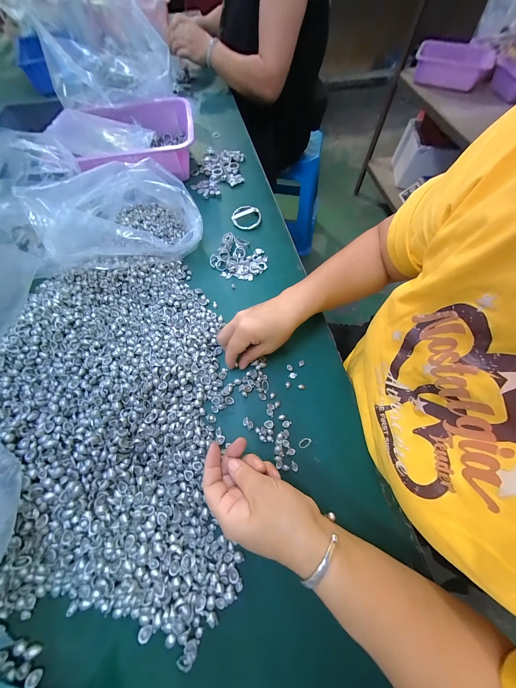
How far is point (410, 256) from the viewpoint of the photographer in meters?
0.264

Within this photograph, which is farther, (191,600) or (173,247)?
(173,247)

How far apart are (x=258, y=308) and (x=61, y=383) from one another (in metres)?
0.291

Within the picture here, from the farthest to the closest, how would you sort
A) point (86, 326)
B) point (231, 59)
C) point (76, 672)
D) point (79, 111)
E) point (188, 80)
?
1. point (188, 80)
2. point (231, 59)
3. point (79, 111)
4. point (86, 326)
5. point (76, 672)

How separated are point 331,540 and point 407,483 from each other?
7.8 centimetres

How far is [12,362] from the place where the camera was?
0.310m

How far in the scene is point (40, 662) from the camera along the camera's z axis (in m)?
0.212

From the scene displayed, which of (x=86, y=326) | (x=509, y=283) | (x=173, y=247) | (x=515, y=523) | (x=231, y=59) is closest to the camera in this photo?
(x=515, y=523)

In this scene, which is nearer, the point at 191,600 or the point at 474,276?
the point at 474,276

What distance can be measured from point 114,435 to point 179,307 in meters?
0.204

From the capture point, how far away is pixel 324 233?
1.416m

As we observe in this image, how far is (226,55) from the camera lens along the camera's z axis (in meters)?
0.604

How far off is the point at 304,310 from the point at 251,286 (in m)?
0.134

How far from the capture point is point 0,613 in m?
0.224

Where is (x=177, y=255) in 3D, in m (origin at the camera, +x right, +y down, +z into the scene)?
(-0.148, -0.162, 0.412)

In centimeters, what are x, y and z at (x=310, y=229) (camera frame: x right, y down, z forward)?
(28.2, -61.1, 120.1)

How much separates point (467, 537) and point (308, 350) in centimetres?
23.4

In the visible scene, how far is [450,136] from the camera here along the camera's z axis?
1049 mm

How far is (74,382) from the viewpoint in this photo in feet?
0.999

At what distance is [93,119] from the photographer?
52.3 cm

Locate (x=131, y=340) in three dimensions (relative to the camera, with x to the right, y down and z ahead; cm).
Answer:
(-19.2, -0.5, 34.0)

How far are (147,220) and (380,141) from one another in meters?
1.874

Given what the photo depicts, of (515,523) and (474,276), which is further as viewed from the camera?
(474,276)
